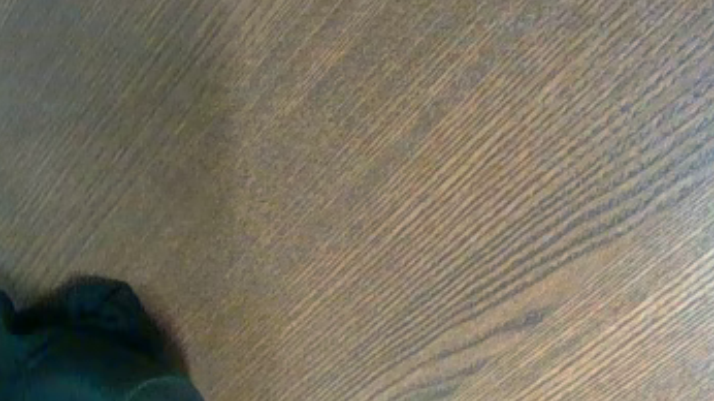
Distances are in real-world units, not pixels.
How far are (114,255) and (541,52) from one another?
220mm

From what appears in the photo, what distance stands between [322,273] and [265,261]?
2.8cm

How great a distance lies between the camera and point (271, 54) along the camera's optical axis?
0.29m

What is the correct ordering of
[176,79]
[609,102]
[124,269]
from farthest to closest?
[124,269] > [176,79] > [609,102]

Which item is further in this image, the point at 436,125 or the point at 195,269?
the point at 195,269

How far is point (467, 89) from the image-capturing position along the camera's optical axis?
0.27 metres

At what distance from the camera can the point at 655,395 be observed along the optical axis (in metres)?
0.27

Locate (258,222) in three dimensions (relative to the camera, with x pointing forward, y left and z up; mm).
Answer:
(303, 45, -10)

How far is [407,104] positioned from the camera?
0.28 m

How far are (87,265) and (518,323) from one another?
212 mm

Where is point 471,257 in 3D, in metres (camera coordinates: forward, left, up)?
(0.277, -0.047, -0.023)

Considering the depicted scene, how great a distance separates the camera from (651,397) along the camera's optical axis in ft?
0.87

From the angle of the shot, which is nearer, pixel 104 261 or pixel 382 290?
pixel 382 290

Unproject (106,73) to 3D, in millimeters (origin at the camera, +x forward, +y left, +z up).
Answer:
(313, 119, 60)

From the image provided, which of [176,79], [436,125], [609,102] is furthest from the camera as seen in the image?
[176,79]

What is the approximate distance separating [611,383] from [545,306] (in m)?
0.04

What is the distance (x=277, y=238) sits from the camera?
301 millimetres

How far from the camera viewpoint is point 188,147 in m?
0.31

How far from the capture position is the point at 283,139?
293mm

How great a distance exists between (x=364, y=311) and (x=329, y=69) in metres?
0.10

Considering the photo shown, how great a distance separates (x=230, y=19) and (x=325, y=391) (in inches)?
6.77

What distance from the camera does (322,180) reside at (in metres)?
0.29

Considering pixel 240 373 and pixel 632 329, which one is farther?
pixel 240 373
